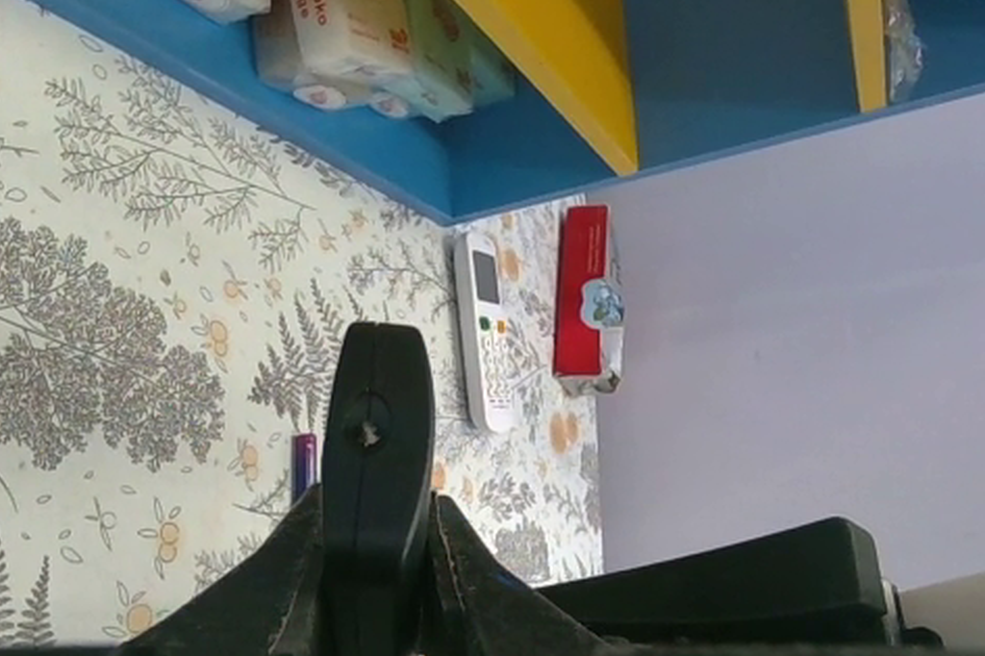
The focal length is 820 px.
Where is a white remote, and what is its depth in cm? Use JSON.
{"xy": [486, 336], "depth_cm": 58.1}
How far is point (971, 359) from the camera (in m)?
0.71
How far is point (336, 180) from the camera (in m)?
0.47
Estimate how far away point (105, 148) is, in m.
0.33
